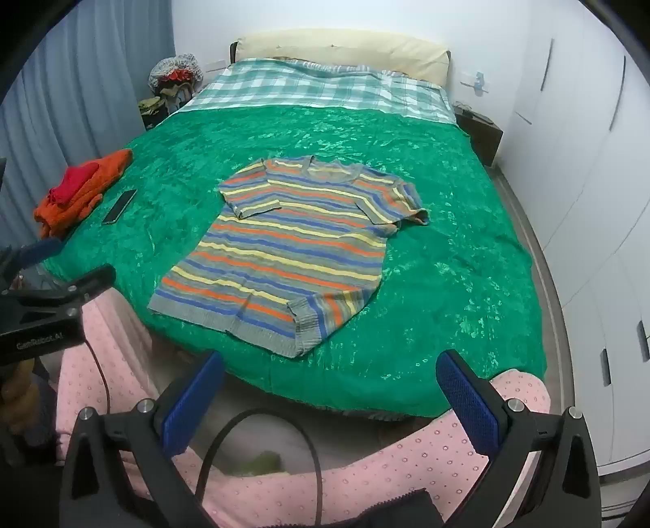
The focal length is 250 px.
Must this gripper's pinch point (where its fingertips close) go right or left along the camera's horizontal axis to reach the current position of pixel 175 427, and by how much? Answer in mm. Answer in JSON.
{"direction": "left", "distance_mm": 51}

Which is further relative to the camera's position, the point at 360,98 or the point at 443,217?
the point at 360,98

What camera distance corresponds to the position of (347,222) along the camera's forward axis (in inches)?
18.81

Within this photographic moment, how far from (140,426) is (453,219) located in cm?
57.8

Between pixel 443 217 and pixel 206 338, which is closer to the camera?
pixel 206 338

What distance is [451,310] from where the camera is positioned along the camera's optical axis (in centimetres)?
36.0

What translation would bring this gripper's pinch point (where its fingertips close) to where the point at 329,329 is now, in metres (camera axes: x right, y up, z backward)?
(-0.001, -0.036, -0.205)

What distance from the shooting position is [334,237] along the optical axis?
1.476 ft

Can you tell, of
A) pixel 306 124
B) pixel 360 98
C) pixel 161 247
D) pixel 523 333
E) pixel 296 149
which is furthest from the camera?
pixel 360 98

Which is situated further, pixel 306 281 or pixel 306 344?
pixel 306 281

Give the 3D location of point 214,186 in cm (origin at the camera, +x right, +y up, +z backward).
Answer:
(-29.7, 23.4, -56.6)

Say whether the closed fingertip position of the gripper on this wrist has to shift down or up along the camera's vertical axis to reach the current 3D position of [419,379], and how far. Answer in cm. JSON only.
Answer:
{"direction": "down", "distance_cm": 10.2}

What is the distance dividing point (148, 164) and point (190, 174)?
0.31 meters

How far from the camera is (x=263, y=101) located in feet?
3.84

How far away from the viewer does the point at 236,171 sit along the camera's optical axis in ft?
2.00

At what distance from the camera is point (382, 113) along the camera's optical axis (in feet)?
3.34

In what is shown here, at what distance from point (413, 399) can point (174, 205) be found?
0.65m

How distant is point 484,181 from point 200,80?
2.59 meters

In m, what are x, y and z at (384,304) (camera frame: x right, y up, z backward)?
(0.083, -0.042, -0.369)

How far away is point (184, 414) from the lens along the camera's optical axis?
6.6 cm

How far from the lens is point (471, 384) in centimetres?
7.8

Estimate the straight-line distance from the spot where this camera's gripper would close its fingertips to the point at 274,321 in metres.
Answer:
0.23

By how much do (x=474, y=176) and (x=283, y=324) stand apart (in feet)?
2.22

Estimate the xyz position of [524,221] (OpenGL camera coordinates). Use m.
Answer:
(1.315, 0.371, -1.265)

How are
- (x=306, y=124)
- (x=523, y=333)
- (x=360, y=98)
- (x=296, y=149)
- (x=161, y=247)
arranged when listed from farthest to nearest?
(x=360, y=98) > (x=306, y=124) > (x=296, y=149) > (x=161, y=247) > (x=523, y=333)

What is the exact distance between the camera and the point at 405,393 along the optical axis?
0.952 feet

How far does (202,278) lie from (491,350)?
0.48 m
